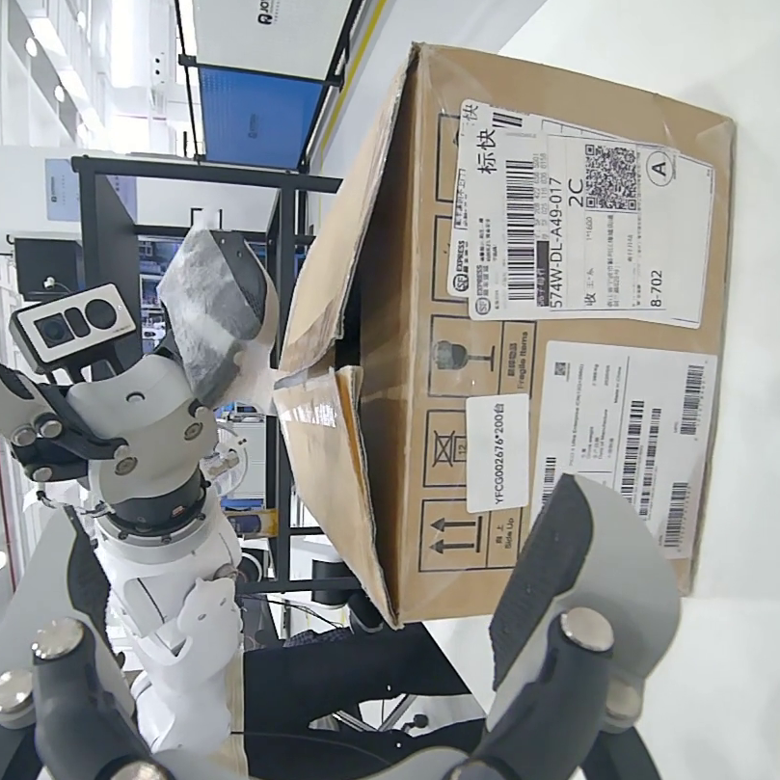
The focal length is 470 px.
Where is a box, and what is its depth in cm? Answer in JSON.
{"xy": [576, 269], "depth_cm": 19.8}
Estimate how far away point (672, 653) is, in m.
0.252
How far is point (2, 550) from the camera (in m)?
5.063
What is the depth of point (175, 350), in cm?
23.7
